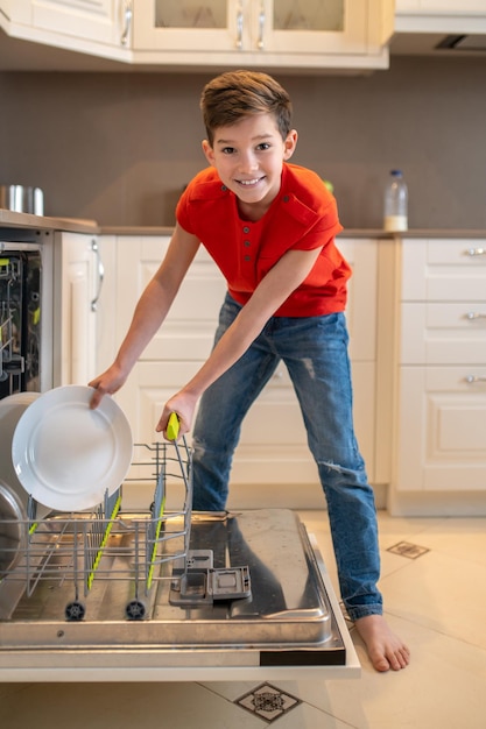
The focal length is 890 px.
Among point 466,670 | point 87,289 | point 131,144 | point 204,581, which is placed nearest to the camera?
point 204,581

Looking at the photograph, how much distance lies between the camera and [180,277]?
5.40 feet

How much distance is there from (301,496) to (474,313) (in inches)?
28.3

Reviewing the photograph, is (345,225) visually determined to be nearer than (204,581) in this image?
No

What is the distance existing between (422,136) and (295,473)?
1249 millimetres

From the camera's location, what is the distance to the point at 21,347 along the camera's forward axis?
1688 millimetres

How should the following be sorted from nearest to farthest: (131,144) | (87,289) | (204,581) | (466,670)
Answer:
1. (204,581)
2. (466,670)
3. (87,289)
4. (131,144)

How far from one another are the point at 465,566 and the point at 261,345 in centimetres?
80

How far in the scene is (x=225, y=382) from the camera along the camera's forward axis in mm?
1720

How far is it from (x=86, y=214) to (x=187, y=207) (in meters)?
1.45

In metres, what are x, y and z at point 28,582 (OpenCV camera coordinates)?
(-0.28, 0.28, 1.15)

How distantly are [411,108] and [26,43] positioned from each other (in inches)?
49.3

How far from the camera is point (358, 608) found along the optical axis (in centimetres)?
166

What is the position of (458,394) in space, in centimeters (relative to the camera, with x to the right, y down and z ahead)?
(60, 8, 247)

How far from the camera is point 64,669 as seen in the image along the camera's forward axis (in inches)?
43.4

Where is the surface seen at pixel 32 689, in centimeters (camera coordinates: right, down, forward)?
(-34, 53, 145)

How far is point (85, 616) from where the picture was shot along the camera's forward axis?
1.16 meters

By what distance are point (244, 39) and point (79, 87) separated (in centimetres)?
60

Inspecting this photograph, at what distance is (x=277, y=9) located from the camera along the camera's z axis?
264 cm

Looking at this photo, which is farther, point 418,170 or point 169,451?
point 418,170

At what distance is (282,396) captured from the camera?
2.48m

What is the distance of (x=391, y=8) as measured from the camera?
8.41ft
